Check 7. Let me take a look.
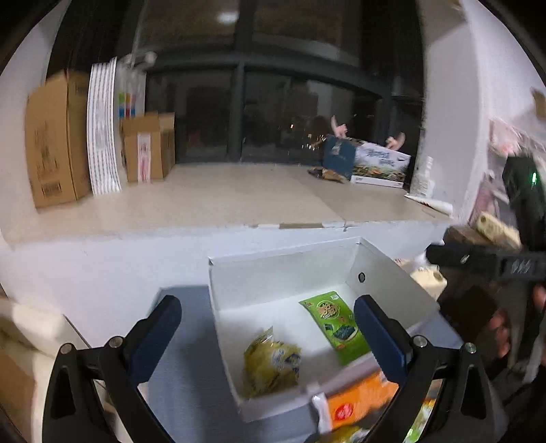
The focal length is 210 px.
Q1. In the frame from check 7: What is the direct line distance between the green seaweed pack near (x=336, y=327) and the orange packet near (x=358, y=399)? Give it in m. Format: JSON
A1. {"result_m": 0.136}

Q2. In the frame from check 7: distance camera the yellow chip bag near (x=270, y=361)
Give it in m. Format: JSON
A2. {"result_m": 0.214}

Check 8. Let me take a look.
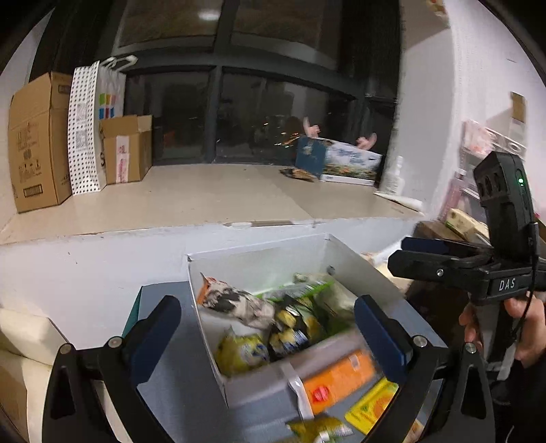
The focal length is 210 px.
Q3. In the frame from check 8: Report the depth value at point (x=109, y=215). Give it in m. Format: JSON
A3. {"result_m": 0.354}

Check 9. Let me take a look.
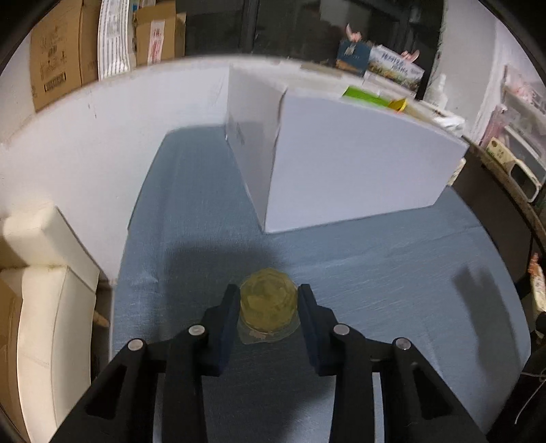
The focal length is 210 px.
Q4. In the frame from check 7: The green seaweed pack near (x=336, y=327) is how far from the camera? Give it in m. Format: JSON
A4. {"result_m": 0.308}

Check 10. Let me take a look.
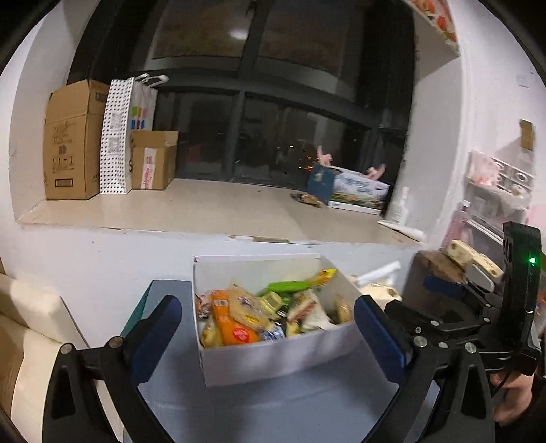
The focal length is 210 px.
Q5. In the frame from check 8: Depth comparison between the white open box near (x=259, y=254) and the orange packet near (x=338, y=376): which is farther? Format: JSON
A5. {"result": "white open box"}

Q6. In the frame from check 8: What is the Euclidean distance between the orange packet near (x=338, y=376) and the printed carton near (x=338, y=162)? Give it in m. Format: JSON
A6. {"result_m": 0.722}

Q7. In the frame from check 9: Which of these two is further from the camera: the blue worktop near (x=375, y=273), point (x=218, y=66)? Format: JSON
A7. {"result": "point (x=218, y=66)"}

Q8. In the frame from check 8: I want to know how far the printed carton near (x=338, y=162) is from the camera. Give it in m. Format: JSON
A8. {"result_m": 0.743}

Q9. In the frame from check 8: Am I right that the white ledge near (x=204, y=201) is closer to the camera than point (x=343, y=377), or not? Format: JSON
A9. {"result": false}

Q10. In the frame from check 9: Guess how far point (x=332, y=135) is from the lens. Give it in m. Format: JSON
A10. {"result_m": 0.121}

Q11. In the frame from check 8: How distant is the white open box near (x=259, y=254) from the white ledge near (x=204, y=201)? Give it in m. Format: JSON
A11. {"result_m": 0.202}

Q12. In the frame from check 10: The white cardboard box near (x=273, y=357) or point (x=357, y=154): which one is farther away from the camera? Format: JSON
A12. {"result": "point (x=357, y=154)"}

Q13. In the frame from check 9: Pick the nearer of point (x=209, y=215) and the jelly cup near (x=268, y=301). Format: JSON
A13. {"result": "jelly cup near (x=268, y=301)"}

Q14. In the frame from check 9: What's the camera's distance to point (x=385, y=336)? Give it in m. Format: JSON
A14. {"result_m": 0.131}

